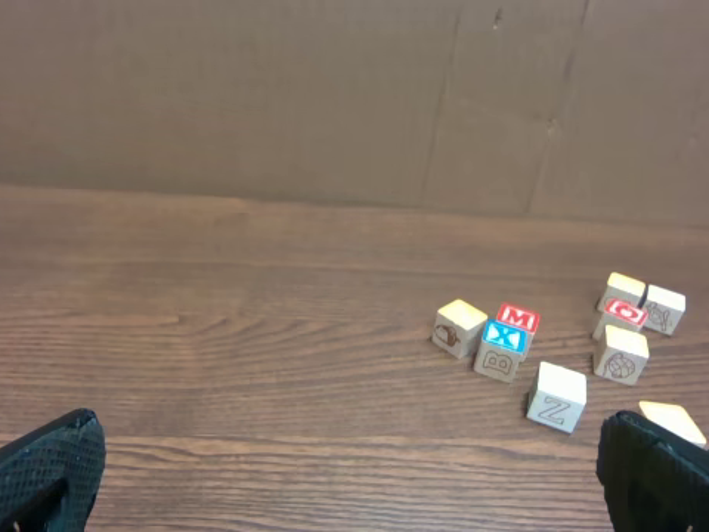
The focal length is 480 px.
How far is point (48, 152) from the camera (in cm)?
59.5
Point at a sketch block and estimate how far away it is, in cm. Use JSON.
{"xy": [559, 390], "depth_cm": 31.6}
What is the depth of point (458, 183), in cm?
62.9
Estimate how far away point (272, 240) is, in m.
0.52
